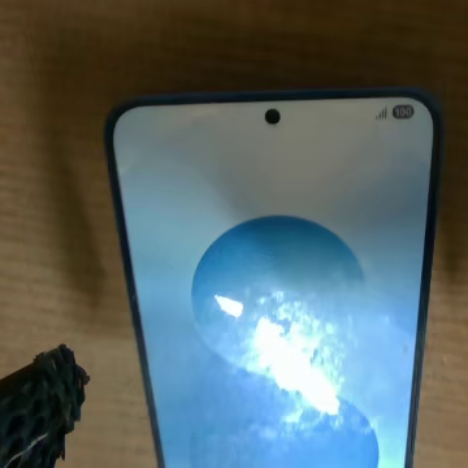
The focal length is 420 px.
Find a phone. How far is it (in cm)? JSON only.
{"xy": [276, 183], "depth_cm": 9.4}
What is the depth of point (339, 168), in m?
0.094
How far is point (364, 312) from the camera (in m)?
0.105
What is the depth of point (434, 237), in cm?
10.1
